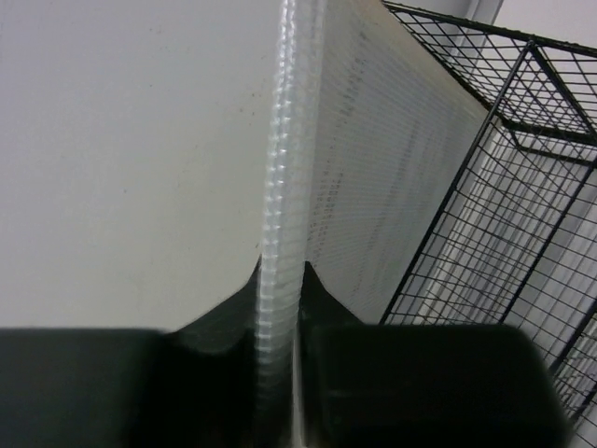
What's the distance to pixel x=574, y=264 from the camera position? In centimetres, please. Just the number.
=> 29.0
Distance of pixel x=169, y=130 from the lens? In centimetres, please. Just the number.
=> 33.7
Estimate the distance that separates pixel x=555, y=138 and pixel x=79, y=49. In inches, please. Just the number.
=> 16.2
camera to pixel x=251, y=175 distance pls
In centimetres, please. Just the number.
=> 39.2
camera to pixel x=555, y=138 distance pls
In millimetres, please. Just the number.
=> 318
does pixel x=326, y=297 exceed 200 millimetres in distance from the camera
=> nope
